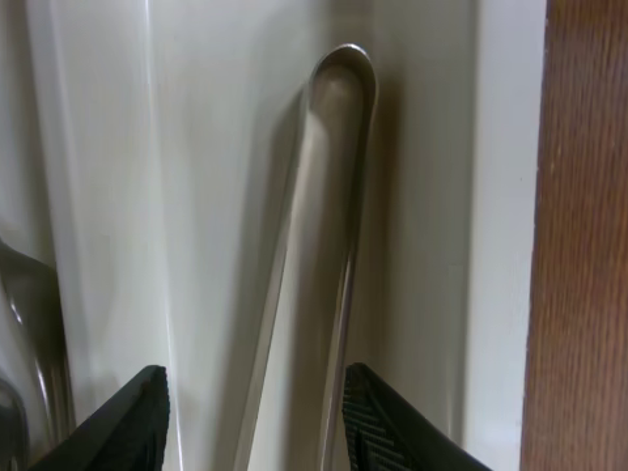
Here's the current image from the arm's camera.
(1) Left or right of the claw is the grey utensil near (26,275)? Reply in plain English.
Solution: To reach the grey utensil near (26,275), the hand has to go left.
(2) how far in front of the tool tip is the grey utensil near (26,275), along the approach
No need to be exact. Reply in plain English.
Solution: For the fingertips to be even with the grey utensil near (26,275), the arm must advance 2 inches.
